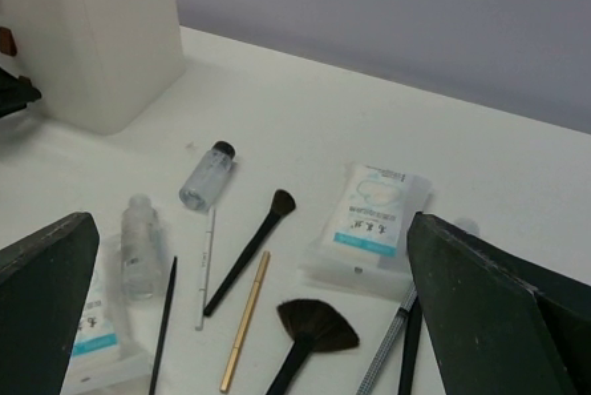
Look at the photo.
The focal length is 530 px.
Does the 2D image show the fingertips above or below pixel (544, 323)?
above
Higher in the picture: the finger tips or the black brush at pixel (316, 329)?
the finger tips
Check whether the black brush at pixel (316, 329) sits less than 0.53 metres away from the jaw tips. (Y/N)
Y
